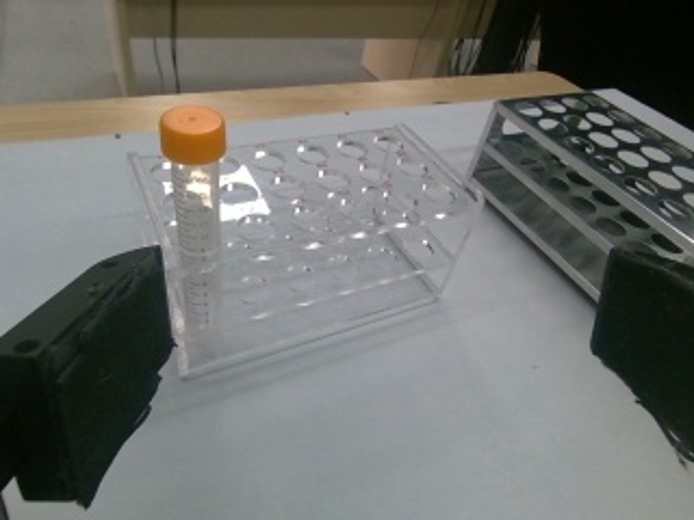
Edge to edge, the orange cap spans 1.9 cm.
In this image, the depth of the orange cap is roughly 14.8 cm.
